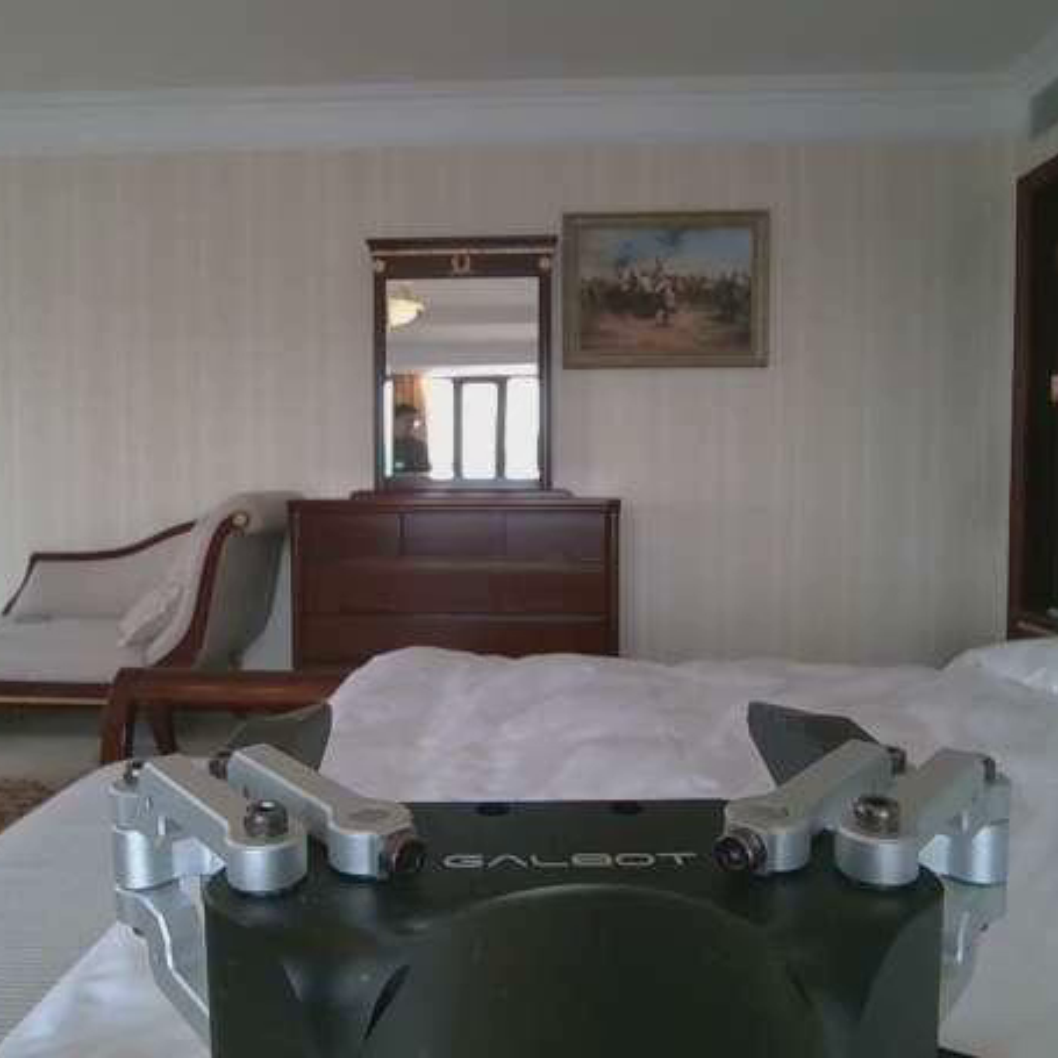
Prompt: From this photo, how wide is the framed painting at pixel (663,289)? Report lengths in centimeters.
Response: about 79.4 centimeters

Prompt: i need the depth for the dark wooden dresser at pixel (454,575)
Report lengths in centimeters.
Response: about 317.8 centimeters

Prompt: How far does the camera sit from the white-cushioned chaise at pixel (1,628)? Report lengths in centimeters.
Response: about 336.4 centimeters

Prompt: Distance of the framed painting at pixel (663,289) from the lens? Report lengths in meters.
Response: about 3.569 meters

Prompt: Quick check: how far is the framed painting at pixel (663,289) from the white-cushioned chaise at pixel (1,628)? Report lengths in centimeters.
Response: about 280.7 centimeters

